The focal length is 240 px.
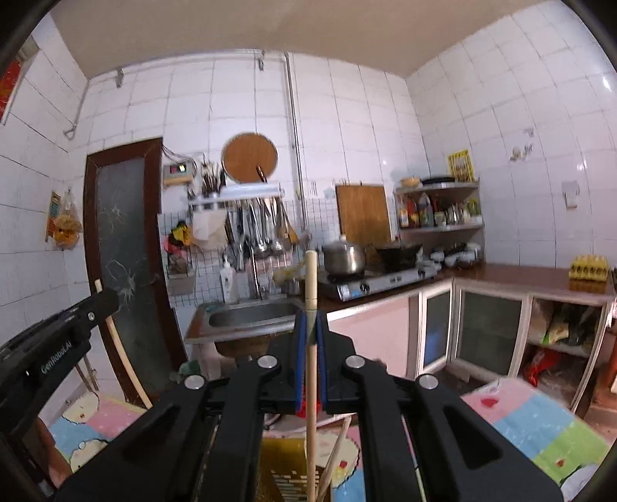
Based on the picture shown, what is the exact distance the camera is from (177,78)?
1223 millimetres

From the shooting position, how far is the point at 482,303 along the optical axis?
111.7 cm

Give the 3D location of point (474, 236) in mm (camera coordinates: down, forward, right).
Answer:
(-138, 1627, 1370)

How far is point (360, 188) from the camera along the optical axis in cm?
172.0

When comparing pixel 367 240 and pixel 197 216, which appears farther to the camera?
pixel 367 240

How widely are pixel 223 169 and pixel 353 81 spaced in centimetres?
144.2

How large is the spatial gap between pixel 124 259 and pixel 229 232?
762 mm

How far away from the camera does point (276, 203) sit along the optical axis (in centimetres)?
148.5

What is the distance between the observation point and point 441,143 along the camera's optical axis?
178.5cm

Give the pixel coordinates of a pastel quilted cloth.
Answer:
(540,421)

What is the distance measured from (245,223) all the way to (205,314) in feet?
1.913

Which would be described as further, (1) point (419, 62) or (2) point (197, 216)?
(1) point (419, 62)

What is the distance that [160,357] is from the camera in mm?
1291

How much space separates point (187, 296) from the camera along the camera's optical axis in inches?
53.13

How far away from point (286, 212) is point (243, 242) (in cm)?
34.1

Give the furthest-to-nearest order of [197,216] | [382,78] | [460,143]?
[382,78]
[460,143]
[197,216]

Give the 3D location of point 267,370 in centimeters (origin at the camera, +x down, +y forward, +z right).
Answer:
(4.1, 7.5, -1.5)

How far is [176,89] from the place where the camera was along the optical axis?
1.236 meters
